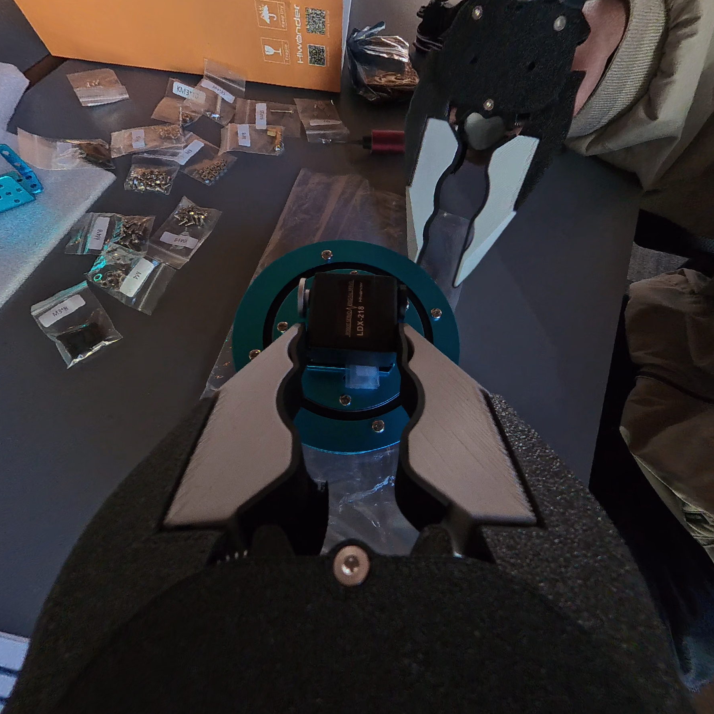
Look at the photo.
pixel <652, 472> distance from lens:
35.9 centimetres
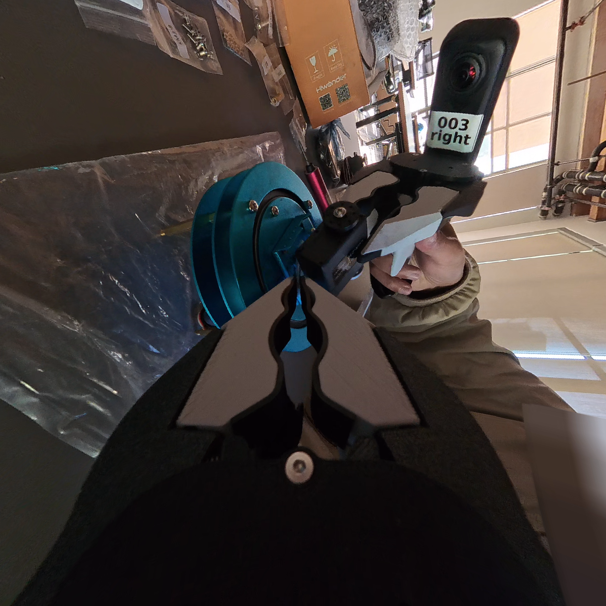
pixel <594, 274> distance from lens:
286.1 centimetres
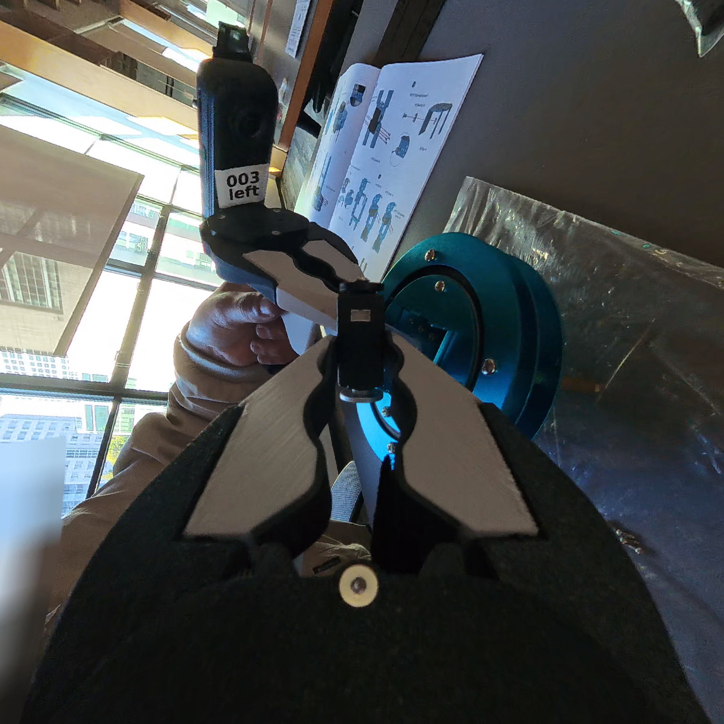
pixel <485, 216> distance from lens:
24.3 centimetres
